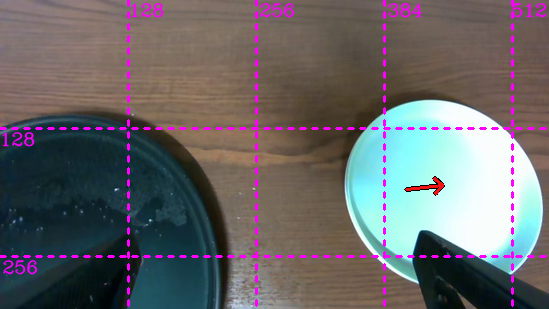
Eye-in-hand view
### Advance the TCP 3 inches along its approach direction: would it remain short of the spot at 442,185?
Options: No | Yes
Yes

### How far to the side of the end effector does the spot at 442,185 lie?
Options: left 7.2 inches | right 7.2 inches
right 7.2 inches

